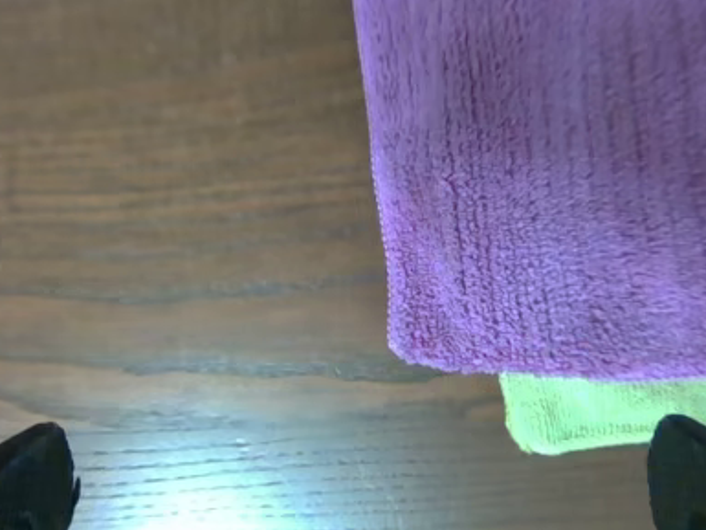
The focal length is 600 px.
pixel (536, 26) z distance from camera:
18.2 cm
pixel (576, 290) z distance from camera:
18.2 cm
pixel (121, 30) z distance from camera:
21.6 cm
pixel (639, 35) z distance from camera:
17.9 cm
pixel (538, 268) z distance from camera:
18.2 cm
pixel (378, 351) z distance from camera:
21.0 cm
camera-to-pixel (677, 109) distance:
17.9 cm
